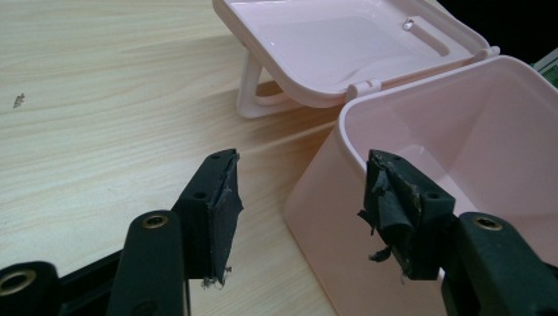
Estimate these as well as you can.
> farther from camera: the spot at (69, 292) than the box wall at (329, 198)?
No.
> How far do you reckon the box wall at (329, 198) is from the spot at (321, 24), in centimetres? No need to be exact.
17 centimeters.
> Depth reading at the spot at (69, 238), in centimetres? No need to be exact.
20 centimeters.
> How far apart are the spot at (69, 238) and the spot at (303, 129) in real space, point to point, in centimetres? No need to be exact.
22 centimeters.
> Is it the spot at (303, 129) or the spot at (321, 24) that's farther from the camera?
The spot at (303, 129).
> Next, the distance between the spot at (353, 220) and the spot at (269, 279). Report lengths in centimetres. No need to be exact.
10 centimeters.
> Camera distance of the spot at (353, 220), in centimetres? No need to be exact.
16 centimeters.
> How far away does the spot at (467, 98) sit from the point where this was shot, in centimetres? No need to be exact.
26 centimeters.
